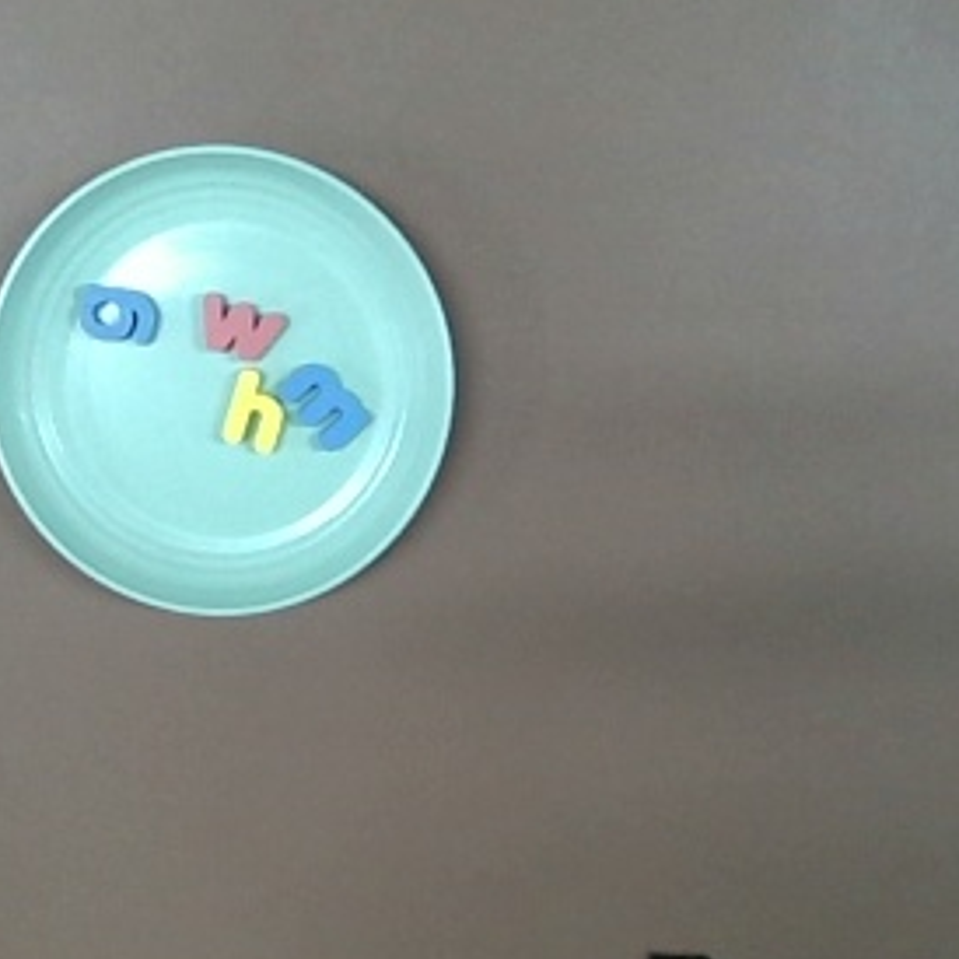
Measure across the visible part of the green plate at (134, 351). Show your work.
Actual size ≈ 19.8 cm
Edges: (218, 148), (218, 614)
Size in pixels = 614 - 148 = 466 px
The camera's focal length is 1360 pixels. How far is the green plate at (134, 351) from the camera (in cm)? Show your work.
Depth = focal length * actual size / size in pixels = 1360 * 19.8 / 466 = 57.8 cm
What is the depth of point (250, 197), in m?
0.578
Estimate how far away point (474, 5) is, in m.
0.576
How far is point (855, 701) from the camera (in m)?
0.632
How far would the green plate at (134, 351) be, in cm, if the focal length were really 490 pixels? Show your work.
Depth = focal length * actual size / size in pixels = 490 * 19.8 / 466 = 20.8 cm
